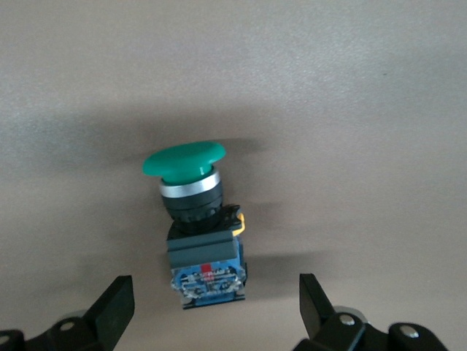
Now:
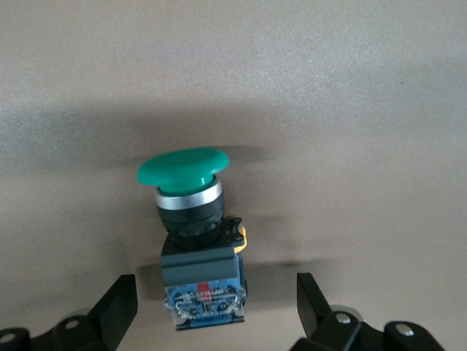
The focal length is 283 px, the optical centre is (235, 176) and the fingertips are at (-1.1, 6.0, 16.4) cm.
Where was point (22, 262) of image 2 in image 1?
[42, 253]
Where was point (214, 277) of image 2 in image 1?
[215, 258]
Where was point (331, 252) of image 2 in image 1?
[326, 236]
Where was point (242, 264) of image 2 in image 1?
[242, 249]
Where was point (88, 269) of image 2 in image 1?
[101, 257]
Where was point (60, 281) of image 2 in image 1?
[77, 269]
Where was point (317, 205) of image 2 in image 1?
[310, 191]
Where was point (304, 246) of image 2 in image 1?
[300, 231]
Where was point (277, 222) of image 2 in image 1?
[273, 209]
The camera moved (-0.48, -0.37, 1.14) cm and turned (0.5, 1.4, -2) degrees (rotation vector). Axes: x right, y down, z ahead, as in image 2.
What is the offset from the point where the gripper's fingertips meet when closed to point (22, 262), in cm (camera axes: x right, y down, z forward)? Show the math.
Match in image 1: (42, 253)
Lens distortion: small
Without the rotation = (42, 253) rotated by (-0.5, -1.4, 2) degrees = (29, 250)
Parallax in y = 250 − 262 = -12 px
Pixels from centre = 250 − 176 = 74 px
Depth = (focal length × move down − pixels from centre × move ahead) ÷ parallax = (283 × (-0.37) − 74 × 1.14) ÷ (-12) = (-104.71 − 84.36) ÷ (-12) = -189.07 ÷ (-12) = 15.8 cm
Right of the camera = (x − centre x) × depth ÷ focal length = (22 − 235) × 15.8 ÷ 283 = -11.9 cm
Down from the camera = (y − centre y) × depth ÷ focal length = (262 − 176) × 15.8 ÷ 283 = 4.8 cm
From the fingertips = (right, down, depth) − fingertips = (-11.9, 4.8, 15.8) − (-1.1, 6.0, 16.4) = (-10.8, -1.2, -0.6) cm
Between the fingers? no
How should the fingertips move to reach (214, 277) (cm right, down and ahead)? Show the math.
Match in image 1: (215, 258)
Lens distortion: small
Without the rotation = (215, 258) rotated by (-0.5, -1.4, 2) degrees = (205, 260)
Parallax in y = 260 − 277 = -17 px
Pixels from centre = 260 − 176 = 84 px
Depth = (focal length × move down − pixels from centre × move ahead) ÷ parallax = (283 × (-0.37) − 84 × 1.14) ÷ (-17) = (-104.71 − 95.76) ÷ (-17) = -200.47 ÷ (-17) = 11.8 cm
Right of the camera = (x − centre x) × depth ÷ focal length = (214 − 235) × 11.8 ÷ 283 = -0.9 cm
Down from the camera = (y − centre y) × depth ÷ focal length = (277 − 176) × 11.8 ÷ 283 = 4.2 cm
From the fingertips = (right, down, depth) − fingertips = (-0.9, 4.2, 11.8) − (-1.1, 6.0, 16.4) = (0.2, -1.8, -4.6) cm
Between the fingers? no
